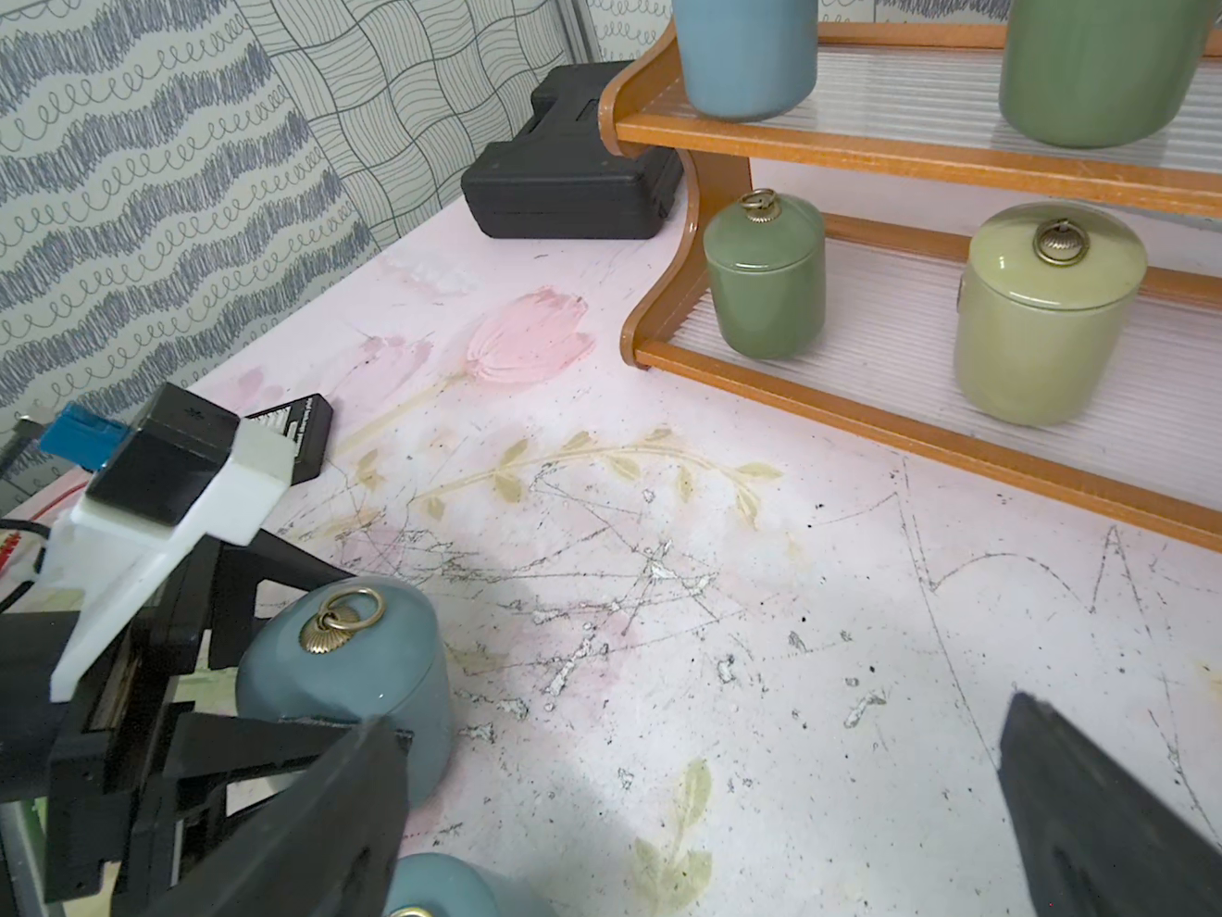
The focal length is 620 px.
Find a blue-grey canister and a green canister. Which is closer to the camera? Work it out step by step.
Blue-grey canister: at (451, 901), depth ~ 19.7 cm
Green canister: at (766, 233), depth ~ 36.8 cm
Depths: 19.7 < 36.8
Closer: blue-grey canister
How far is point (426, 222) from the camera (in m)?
0.659
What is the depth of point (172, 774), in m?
0.187
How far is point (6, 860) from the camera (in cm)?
30.9
